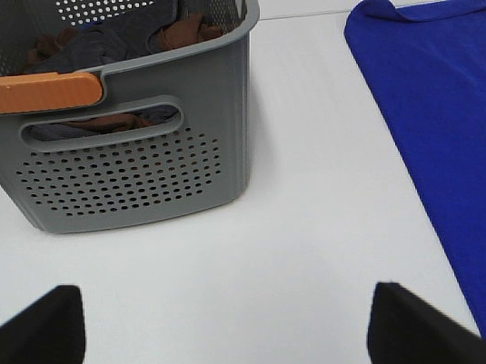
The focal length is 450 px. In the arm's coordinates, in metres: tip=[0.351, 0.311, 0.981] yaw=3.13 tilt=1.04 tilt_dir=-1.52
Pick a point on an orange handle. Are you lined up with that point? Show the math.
Orange handle: at (19, 91)
Spot straight below the gripper: below the image
Error right in the image ≈ -0.140 m
Error up in the image ≈ 0.189 m
Image right, in the arm's axes = (cos(yaw), sin(yaw)) = (cos(3.13), sin(3.13)) = (-1.000, 0.012)
Image up, in the arm's axes = (-sin(yaw), cos(yaw)) = (-0.012, -1.000)
Move = error right × image right + error up × image up = -0.140 × (-1.000, 0.012) + 0.189 × (-0.012, -1.000) = (0.138, -0.191) m
New position = tip + move = (0.351, 0.311) + (0.138, -0.191) = (0.489, 0.120) m
Distance to move = √(0.138² + (-0.191)²) = 0.236 m
Lined up (within 0.02 m)? 0.236 ≥ 0.02, so no
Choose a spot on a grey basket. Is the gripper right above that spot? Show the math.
Grey basket: at (128, 173)
Spot straight below the gripper: below the image
Error right in the image ≈ -0.096 m
Error up in the image ≈ 0.206 m
Image right, in the arm's axes = (cos(yaw), sin(yaw)) = (cos(3.13), sin(3.13)) = (-1.000, 0.012)
Image up, in the arm's axes = (-sin(yaw), cos(yaw)) = (-0.012, -1.000)
Move = error right × image right + error up × image up = -0.096 × (-1.000, 0.012) + 0.206 × (-0.012, -1.000) = (0.094, -0.207) m
New position = tip + move = (0.351, 0.311) + (0.094, -0.207) = (0.445, 0.104) m
Distance to move = √(0.094² + (-0.207)²) = 0.227 m
Lined up (within 0.02 m)? 0.227 ≥ 0.02, so no
